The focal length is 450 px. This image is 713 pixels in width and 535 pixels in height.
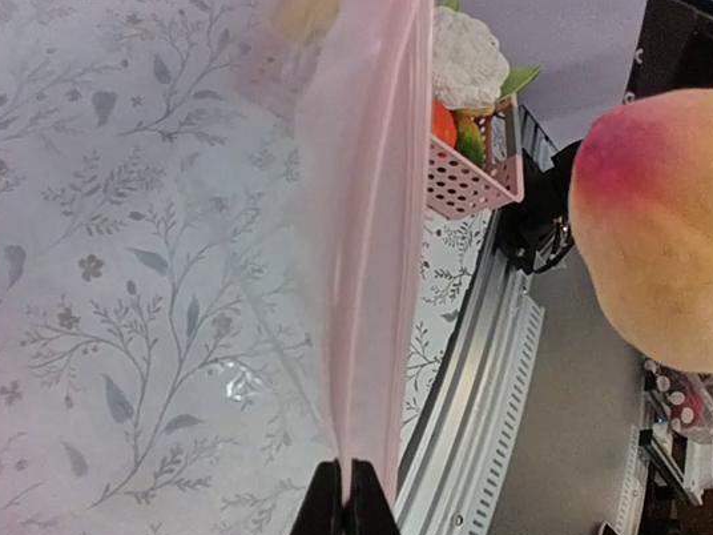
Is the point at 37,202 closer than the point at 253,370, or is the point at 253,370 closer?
the point at 37,202

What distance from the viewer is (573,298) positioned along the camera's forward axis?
23.83 inches

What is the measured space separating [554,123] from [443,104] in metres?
0.41

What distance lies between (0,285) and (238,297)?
0.16 meters

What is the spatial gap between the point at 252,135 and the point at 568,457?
0.52m

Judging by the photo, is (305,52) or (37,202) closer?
(37,202)

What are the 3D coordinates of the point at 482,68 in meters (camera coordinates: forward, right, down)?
(0.393, 0.121, -0.188)

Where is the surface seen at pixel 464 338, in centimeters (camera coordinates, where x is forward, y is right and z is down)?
(43.8, 10.7, 7.1)

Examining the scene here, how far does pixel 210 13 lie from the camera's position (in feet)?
1.18

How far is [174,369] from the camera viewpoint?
26.8 cm

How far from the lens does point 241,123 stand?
0.35 metres

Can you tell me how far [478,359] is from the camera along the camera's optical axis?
440 millimetres

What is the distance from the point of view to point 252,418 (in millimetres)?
289

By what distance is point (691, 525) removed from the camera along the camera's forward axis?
801 mm

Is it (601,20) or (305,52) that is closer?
(305,52)

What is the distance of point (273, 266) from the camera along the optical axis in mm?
332

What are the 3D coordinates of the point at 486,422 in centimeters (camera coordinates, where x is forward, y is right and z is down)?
(42.4, 12.9, 15.5)

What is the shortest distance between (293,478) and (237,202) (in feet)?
0.67

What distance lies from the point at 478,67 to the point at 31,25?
15.47 inches

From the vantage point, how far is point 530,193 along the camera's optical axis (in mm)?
540

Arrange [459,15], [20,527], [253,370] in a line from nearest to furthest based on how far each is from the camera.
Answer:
[20,527] → [253,370] → [459,15]

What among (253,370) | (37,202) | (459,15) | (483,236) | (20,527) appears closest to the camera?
(20,527)

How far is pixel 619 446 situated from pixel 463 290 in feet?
1.39
